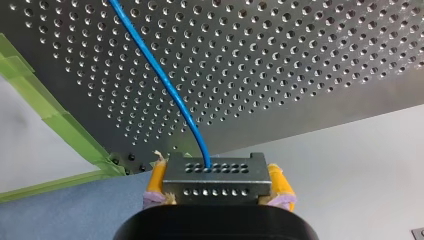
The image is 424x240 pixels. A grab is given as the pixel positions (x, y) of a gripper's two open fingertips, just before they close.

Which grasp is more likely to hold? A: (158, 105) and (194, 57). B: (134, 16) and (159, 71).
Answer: A

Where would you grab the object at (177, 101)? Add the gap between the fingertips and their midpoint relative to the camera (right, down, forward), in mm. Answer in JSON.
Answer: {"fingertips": [[148, 101], [204, 58]], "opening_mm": 41, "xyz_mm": [-19, -24, 151]}

